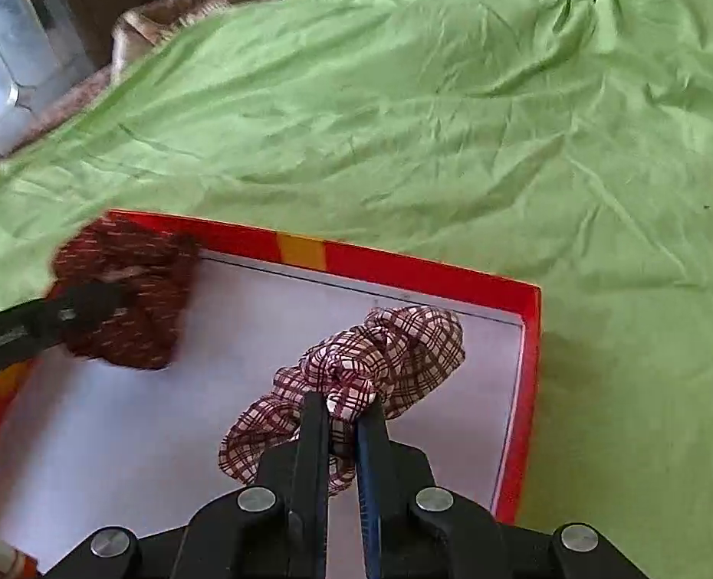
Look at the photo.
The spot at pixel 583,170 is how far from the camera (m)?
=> 0.294 meters
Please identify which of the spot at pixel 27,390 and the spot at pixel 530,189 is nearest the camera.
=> the spot at pixel 27,390
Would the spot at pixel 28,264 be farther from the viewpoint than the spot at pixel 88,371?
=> yes
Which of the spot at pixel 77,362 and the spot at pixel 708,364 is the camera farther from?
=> the spot at pixel 77,362
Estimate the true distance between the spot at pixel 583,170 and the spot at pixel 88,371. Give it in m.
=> 0.341 meters
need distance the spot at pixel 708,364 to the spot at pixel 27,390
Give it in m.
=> 0.383 meters
